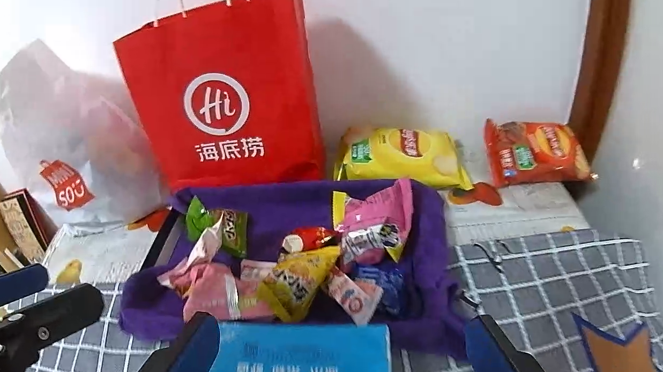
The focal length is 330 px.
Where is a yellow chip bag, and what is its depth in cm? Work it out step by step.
Position in the image: (385, 152)
Opposite edges: (340, 151), (457, 161)
Size in the image = sqrt((457 - 340)**2 + (161 - 151)**2) = 117 px
True size ~ 17.2 cm
Depth = focal length * true size / size in the image = 330 * 17.2 / 117 = 48.5 cm
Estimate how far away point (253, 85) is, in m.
0.351
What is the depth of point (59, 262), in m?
0.406
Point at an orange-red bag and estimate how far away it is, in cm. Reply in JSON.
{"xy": [525, 152], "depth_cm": 45.4}
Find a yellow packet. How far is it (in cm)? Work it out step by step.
Position in the image: (293, 281)
Opposite edges: (277, 264), (318, 287)
Size in the image = sqrt((318 - 277)**2 + (287 - 264)**2) = 47 px
True size ~ 4.5 cm
Depth = focal length * true size / size in the image = 330 * 4.5 / 47 = 31.6 cm
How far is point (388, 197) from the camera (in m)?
0.363
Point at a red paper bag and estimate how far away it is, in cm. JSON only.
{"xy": [218, 77], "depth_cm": 34.0}
